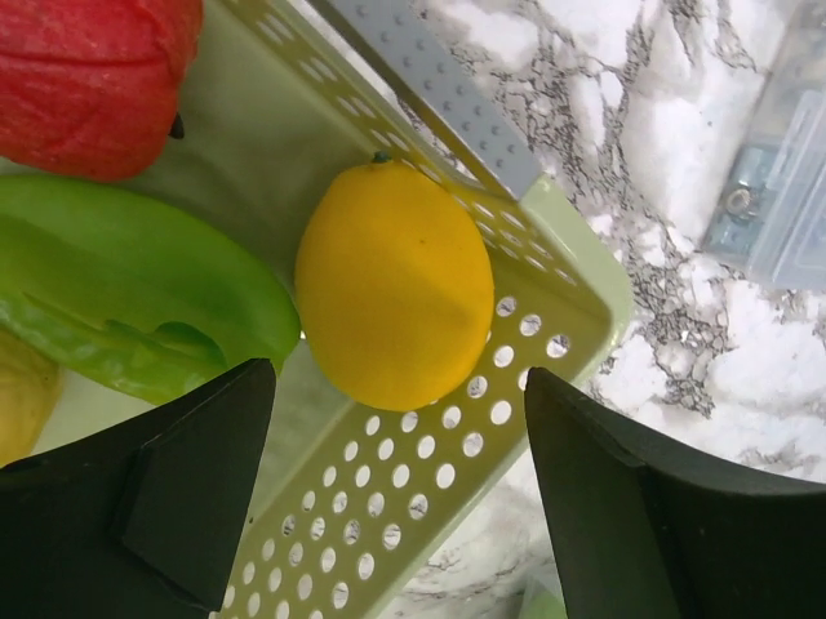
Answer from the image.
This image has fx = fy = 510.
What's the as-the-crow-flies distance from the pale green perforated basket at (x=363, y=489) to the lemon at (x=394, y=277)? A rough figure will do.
Just about 10 cm.

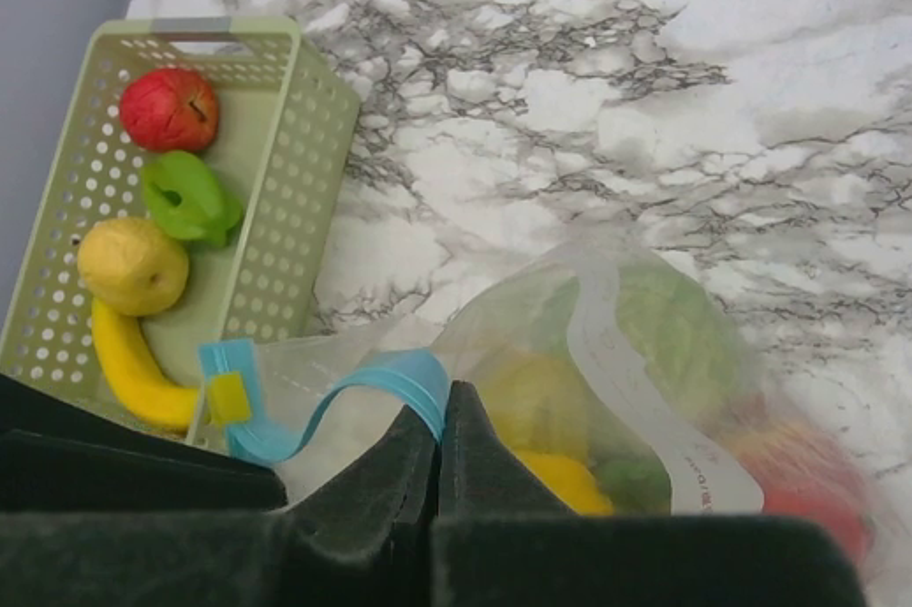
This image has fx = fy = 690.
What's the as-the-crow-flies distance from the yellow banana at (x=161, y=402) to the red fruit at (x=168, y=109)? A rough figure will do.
Just about 21 cm.

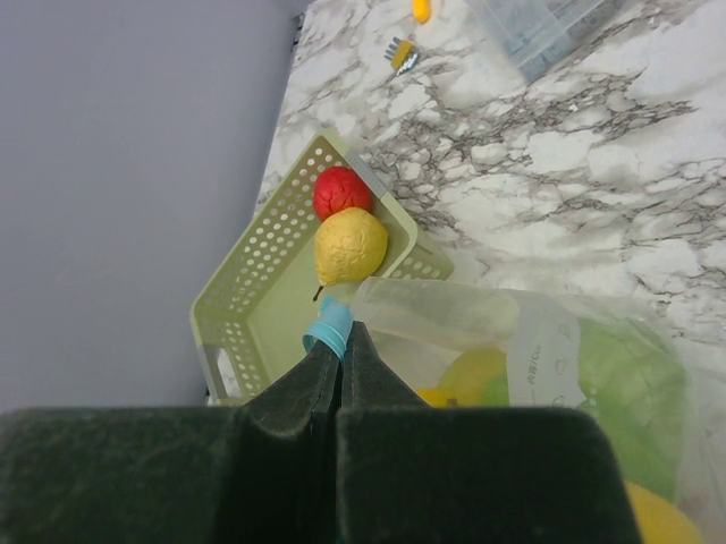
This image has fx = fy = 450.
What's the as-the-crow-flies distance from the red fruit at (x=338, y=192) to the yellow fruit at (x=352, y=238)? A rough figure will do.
Just about 7 cm.

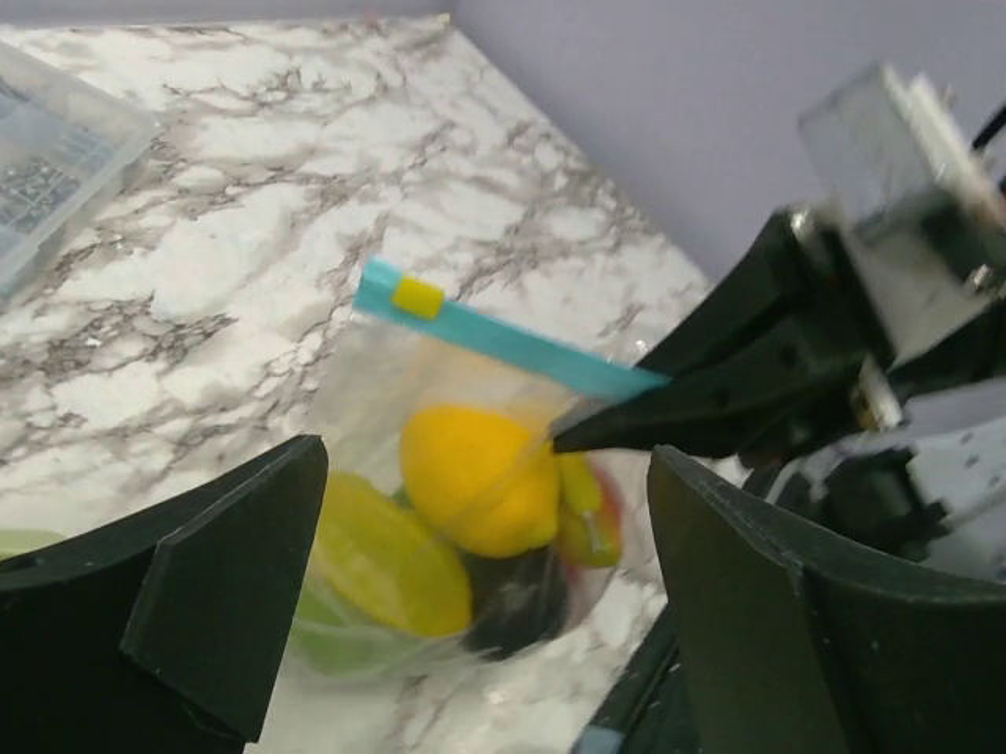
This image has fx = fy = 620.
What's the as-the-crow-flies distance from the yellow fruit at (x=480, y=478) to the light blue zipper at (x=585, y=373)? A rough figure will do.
Just about 8 cm.

